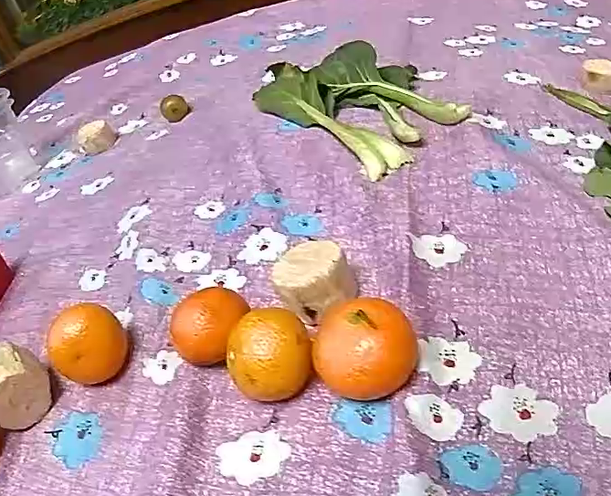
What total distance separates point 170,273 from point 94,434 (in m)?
0.100

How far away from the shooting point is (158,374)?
226mm

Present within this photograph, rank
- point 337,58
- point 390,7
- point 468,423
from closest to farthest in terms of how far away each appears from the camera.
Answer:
point 468,423 → point 337,58 → point 390,7

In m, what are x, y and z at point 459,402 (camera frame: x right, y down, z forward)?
(0.055, 0.051, 0.185)

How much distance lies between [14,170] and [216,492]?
0.392 metres

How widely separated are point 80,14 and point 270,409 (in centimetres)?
143.9

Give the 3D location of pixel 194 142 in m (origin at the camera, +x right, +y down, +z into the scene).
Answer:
(-0.080, -0.081, 0.411)

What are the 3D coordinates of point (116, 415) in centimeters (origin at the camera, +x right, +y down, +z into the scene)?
(-7.7, 6.8, 21.3)

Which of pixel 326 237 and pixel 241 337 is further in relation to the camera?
pixel 326 237

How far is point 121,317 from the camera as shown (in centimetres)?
26.3

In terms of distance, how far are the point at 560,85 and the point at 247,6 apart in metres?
1.042

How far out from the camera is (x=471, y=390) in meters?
0.187

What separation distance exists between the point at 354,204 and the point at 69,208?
22.1cm

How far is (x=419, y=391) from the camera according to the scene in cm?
19.1

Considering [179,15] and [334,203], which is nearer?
[334,203]

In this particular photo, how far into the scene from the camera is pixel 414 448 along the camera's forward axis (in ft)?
0.567

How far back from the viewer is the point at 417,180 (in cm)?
29.4

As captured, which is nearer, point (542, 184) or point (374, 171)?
point (542, 184)

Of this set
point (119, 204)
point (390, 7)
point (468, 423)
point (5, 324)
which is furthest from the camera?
point (390, 7)

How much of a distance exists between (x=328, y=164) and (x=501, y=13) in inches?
12.96

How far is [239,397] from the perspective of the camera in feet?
0.679

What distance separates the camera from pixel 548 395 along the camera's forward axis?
17.9 cm

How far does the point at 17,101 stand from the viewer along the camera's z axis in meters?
1.434
